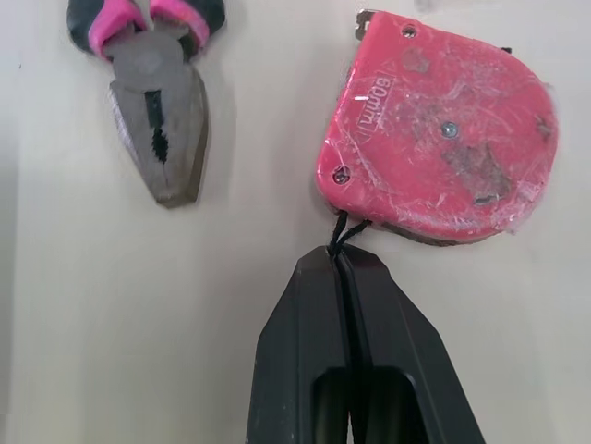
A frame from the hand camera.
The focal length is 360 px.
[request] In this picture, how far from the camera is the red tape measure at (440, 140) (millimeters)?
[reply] Estimated at 96 mm.
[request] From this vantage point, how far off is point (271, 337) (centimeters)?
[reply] I'd say 6.4 cm.
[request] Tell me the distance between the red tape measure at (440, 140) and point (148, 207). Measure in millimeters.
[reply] It comes to 85 mm.
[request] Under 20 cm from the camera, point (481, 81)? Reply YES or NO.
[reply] YES
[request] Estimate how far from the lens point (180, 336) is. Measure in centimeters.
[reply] 9.7 cm, roughly.
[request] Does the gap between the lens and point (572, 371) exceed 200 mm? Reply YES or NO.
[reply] NO
